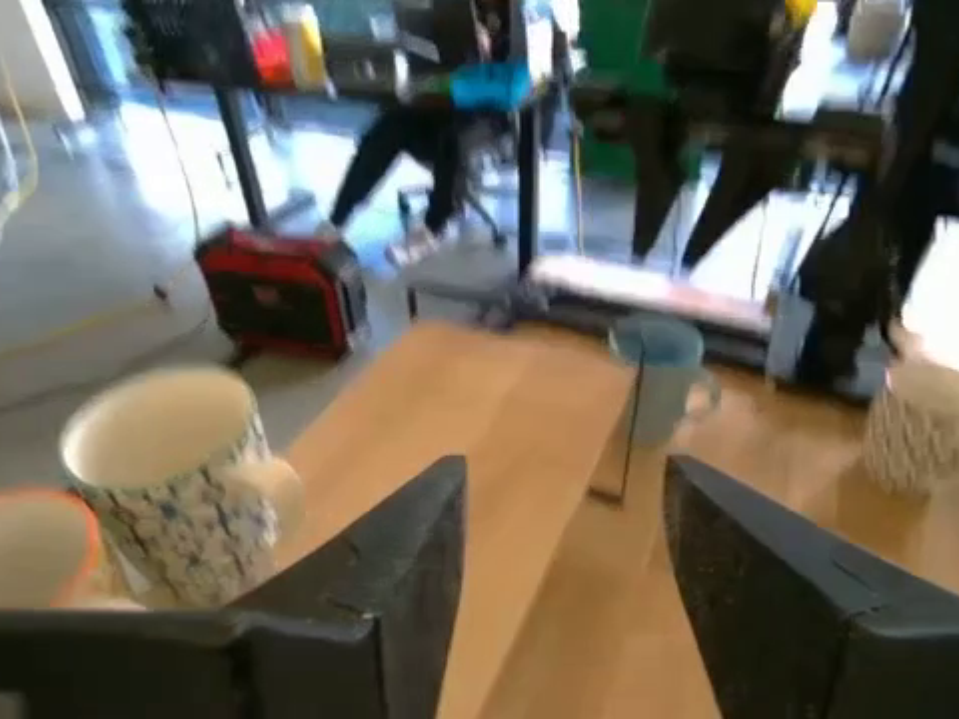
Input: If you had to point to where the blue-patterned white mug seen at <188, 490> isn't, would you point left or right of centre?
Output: Right
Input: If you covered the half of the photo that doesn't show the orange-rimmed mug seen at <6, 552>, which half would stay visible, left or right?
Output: Left
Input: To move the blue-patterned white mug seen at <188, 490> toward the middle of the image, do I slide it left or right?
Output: Right
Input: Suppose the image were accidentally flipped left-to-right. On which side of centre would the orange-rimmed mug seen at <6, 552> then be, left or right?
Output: Right
